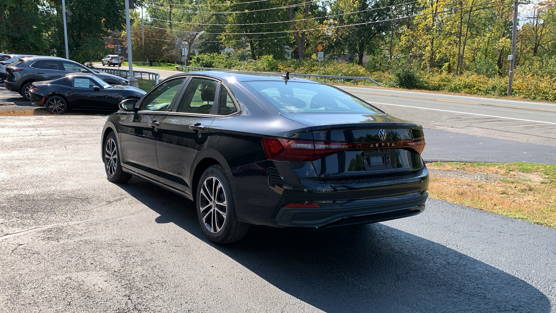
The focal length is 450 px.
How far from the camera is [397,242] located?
4691 mm

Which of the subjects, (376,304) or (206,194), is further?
(206,194)

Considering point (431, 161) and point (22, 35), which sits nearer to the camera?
point (431, 161)

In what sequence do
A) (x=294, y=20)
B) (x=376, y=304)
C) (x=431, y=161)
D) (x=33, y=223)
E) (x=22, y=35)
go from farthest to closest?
1. (x=294, y=20)
2. (x=22, y=35)
3. (x=431, y=161)
4. (x=33, y=223)
5. (x=376, y=304)

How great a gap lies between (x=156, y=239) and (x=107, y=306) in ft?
4.47

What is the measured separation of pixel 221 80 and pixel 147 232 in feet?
5.84

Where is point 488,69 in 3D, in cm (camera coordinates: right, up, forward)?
(2027, 834, 4353)

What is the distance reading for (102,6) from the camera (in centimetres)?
3784

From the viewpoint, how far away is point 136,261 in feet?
13.1

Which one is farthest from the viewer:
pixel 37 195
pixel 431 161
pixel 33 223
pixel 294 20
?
pixel 294 20

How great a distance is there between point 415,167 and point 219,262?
6.68 feet

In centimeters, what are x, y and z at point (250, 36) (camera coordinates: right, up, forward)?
(-409, 1772, 6700)

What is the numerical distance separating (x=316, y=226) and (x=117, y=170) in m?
3.85

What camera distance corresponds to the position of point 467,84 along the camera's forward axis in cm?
3394

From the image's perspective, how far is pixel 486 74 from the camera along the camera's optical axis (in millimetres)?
41594

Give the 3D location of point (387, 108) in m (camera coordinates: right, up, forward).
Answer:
(4.74, 2.06, 19.52)

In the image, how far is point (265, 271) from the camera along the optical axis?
391cm

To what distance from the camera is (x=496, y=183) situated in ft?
24.1

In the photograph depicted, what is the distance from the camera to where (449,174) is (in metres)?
7.94

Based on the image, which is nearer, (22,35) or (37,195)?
(37,195)

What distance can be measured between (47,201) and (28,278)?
2.33 metres

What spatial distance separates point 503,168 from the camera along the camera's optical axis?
8.44 m

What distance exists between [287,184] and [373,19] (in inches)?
2623
